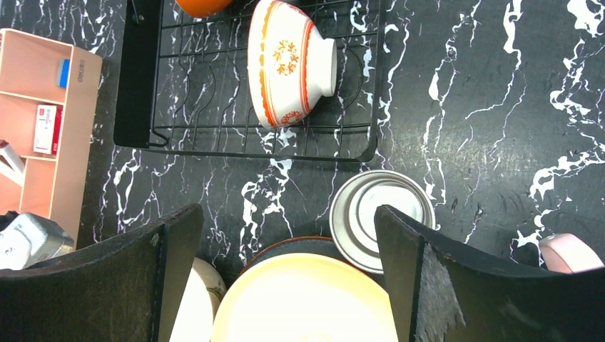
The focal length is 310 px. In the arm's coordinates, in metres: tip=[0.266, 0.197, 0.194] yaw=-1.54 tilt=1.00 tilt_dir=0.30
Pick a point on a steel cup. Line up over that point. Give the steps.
Steel cup: pixel (367, 209)
Where the gripper would land: (341, 205)
Error right in the picture ~ 0.017 m
Error up in the picture ~ -0.005 m
Picture right, in the arm's axes = (cos(yaw), sin(yaw)) = (cos(-1.54), sin(-1.54)) = (0.031, -1.000)
Picture up, in the arm's axes = (-sin(yaw), cos(yaw)) = (1.000, 0.031)
Move = error right * picture right + error up * picture up = 0.017 * (0.031, -1.000) + (-0.005) * (1.000, 0.031) = (-0.004, -0.017) m
New position = tip + move = (0.266, 0.197) + (-0.004, -0.017) = (0.262, 0.180) m
Length of the move = sqrt((-0.004)**2 + (-0.017)**2) = 0.017 m
Lined up before the move (within 0.02 m)? 0.017 < 0.02, so yes
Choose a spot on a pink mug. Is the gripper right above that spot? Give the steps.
Pink mug: pixel (567, 252)
Where the gripper would land: (341, 205)
Error right in the picture ~ 0.138 m
Error up in the picture ~ -0.028 m
Picture right, in the arm's axes = (cos(yaw), sin(yaw)) = (cos(-1.54), sin(-1.54)) = (0.031, -1.000)
Picture up, in the arm's axes = (-sin(yaw), cos(yaw)) = (1.000, 0.031)
Move = error right * picture right + error up * picture up = 0.138 * (0.031, -1.000) + (-0.028) * (1.000, 0.031) = (-0.024, -0.139) m
New position = tip + move = (0.266, 0.197) + (-0.024, -0.139) = (0.242, 0.058) m
Length of the move = sqrt((-0.024)**2 + (-0.139)**2) = 0.141 m
Lined up (within 0.02 m)? 0.141 >= 0.02, so no
